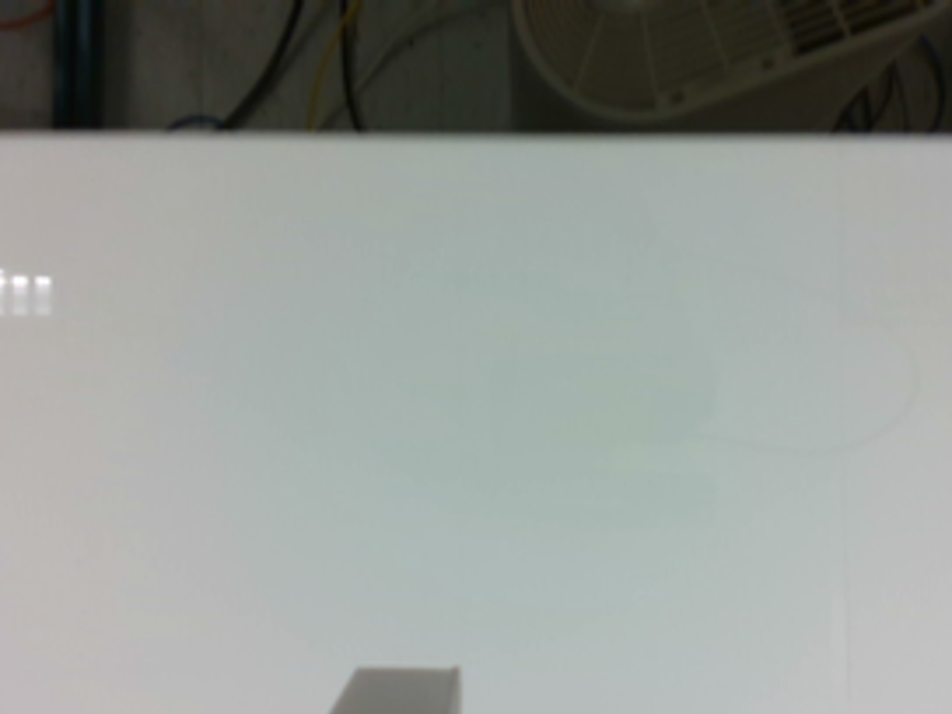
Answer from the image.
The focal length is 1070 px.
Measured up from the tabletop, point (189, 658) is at 0.0 inches.
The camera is 14.3 inches above the tabletop.
